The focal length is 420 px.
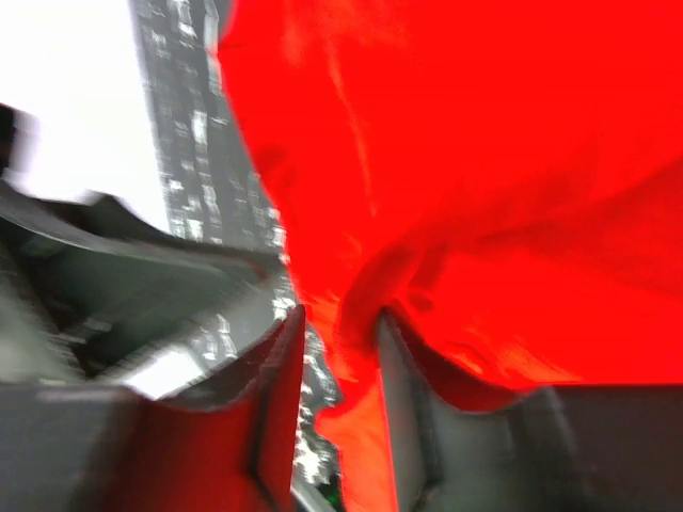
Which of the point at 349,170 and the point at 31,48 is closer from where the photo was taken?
the point at 349,170

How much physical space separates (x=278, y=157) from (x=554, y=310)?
173 millimetres

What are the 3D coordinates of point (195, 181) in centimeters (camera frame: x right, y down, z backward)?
(-13.5, -7.1, -37.5)

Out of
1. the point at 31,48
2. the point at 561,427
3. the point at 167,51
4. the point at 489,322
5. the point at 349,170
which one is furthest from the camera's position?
the point at 31,48

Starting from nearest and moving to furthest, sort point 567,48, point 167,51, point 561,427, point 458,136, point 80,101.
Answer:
point 561,427 < point 567,48 < point 458,136 < point 167,51 < point 80,101

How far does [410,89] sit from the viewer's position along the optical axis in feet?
0.538

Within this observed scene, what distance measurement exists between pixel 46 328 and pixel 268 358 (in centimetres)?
11.9

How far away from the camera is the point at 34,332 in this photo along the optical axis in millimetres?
162

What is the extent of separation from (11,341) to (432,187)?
0.612 ft

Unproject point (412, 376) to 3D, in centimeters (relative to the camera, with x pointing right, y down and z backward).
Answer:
(1.4, 2.4, -8.5)

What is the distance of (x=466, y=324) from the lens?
18.4cm

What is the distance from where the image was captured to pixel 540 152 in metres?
0.130

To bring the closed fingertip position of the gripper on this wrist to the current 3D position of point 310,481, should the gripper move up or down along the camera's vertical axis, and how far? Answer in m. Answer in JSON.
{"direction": "down", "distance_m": 0.188}

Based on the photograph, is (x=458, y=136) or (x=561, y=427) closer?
(x=561, y=427)

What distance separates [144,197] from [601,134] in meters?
0.470

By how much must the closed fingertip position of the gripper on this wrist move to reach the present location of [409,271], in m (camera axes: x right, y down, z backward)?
(0.029, -0.015, -0.032)

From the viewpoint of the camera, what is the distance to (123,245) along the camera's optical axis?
6.73 inches

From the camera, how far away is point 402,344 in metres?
0.105

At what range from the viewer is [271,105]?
0.238m

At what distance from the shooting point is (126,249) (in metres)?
0.171

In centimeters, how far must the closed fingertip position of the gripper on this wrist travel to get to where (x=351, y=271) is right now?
9.0

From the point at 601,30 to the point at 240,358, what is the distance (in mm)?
129

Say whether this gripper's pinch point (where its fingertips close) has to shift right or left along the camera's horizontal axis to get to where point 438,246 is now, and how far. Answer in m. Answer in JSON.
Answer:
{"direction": "right", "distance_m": 0.040}

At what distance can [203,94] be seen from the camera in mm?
313

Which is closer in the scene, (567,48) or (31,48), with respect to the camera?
(567,48)

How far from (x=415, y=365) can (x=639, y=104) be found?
9.2 cm

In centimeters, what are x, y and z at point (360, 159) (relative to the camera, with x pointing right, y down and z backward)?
(0.7, -4.9, -20.4)
